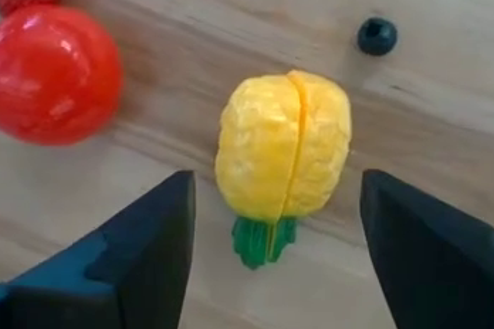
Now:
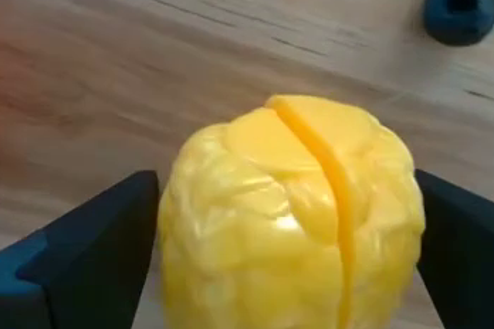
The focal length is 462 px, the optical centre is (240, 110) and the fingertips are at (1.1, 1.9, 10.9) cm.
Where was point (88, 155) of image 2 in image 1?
[175, 108]
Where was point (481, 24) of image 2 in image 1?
[384, 43]
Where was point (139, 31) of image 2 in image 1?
[206, 43]
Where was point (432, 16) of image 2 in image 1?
[361, 39]
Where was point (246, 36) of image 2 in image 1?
[262, 48]
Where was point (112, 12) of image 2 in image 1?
[194, 33]
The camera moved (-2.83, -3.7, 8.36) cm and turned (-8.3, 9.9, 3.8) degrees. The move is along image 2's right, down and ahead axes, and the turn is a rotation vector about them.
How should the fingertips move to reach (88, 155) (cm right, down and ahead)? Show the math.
Same point in image 1: (175, 108)
Lens distortion: small
With the camera's turn undone = (175, 108) rotated by (8.3, -9.9, -3.8) degrees = (87, 46)
Parallax in y = 46 - 155 = -109 px
Pixels from centre = 46 - 110 = -64 px
Depth = (focal length * move down - pixels from centre * move ahead) / parallax = (462 * (-3.7) - (-64) * 8.36) / (-109) = (-1709.4 - (-535.04)) / (-109) = -1174.36 / (-109) = 10.8 cm
Right of the camera = (x - centre x) * depth / focal length = (88 - 240) * 10.8 / 462 = -3.6 cm
Down from the camera = (y - centre y) * depth / focal length = (155 - 110) * 10.8 / 462 = 1.1 cm
From the fingertips = (right, down, depth) - fingertips = (-3.6, 1.1, 10.8) - (1.1, 1.9, 10.9) = (-4.7, -0.8, -0.1) cm
Between the fingers? maybe
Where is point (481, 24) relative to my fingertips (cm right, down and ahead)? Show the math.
Same point in image 1: (384, 43)
Lens distortion: small
With the camera's turn undone = (384, 43) rotated by (8.3, -9.9, -3.8) degrees = (296, -30)
Parallax in x = 296 - 481 = -185 px
Pixels from centre = 296 - 240 = 56 px
Depth = (focal length * move right - pixels from centre * move ahead) / parallax = (462 * (-2.83) - 56 * 8.36) / (-185) = (-1307.46 - 468.16) / (-185) = -1775.62 / (-185) = 9.6 cm
Right of the camera = (x - centre x) * depth / focal length = (481 - 240) * 9.6 / 462 = 5.0 cm
Down from the camera = (y - centre y) * depth / focal length = (24 - 110) * 9.6 / 462 = -1.8 cm
From the fingertips = (right, down, depth) - fingertips = (5.0, -1.8, 9.6) - (1.1, 1.9, 10.9) = (3.9, -3.7, -1.3) cm
Between the fingers? no
